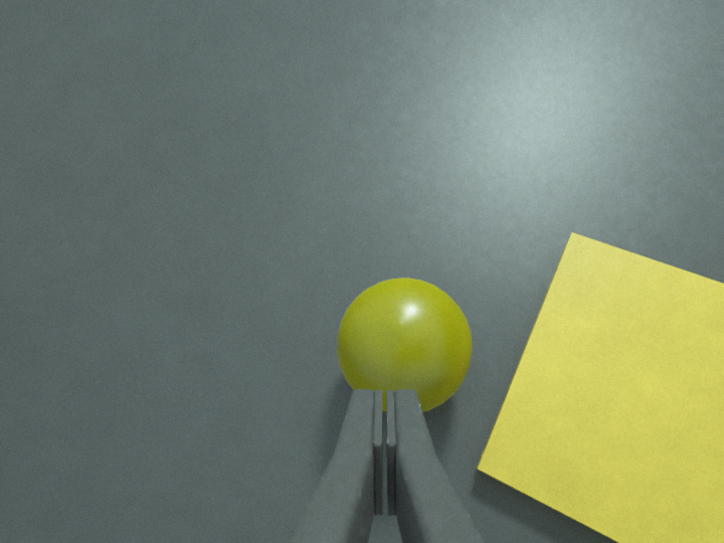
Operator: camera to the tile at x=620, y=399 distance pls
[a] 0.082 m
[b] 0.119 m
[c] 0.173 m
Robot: c
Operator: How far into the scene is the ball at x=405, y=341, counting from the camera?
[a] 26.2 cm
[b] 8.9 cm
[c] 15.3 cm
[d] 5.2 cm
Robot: c
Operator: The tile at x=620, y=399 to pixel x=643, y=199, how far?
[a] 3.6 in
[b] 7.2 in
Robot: a
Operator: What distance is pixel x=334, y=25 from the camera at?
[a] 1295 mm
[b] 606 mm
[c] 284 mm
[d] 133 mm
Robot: c
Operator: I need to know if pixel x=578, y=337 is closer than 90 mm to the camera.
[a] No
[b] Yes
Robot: a
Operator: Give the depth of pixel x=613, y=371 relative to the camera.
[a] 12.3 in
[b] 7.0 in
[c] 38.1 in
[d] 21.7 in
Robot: b
